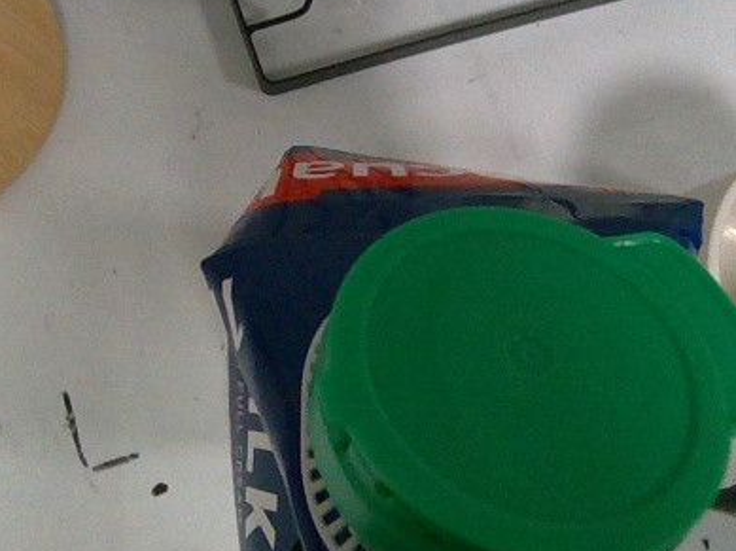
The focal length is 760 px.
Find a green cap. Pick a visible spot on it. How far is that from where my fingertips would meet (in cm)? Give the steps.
Where the fingertips would meet: at (410, 365), depth ≈ 10.2 cm
Green cap: at (526, 413), depth ≈ 5.5 cm
Forward = object depth - fingertip depth = 5.5 - 10.2 = -4.7 cm
Right of the fingertips ≈ 0.4 cm
Down from the fingertips ≈ -0.6 cm
Straight-line distance = √(forward² + right² + down²) = √((-4.7)² + 0.4² + (-0.6)²) = 4.8 cm
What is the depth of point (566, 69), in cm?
33.3
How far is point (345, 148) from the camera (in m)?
0.310
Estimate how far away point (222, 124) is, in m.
0.305
